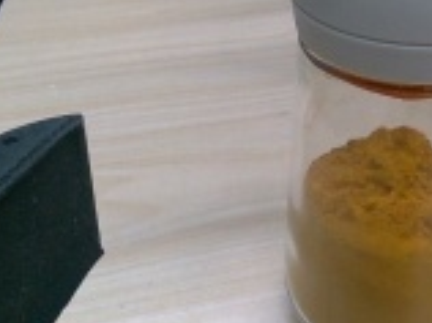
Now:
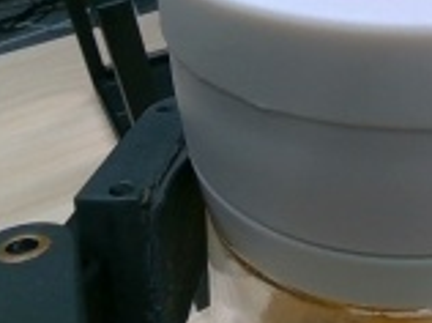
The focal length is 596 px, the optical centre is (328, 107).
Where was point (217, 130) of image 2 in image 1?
on the gripper
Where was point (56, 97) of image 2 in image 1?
out of view
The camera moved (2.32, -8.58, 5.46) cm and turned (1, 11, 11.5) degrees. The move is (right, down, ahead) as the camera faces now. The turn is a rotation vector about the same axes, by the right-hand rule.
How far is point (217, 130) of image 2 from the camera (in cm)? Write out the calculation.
In image 1: it moves with the camera, so can't triangulate
Depth: about 6.2 cm
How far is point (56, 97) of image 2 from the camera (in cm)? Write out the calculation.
In image 1: out of view, so can't triangulate
Depth: about 39.3 cm
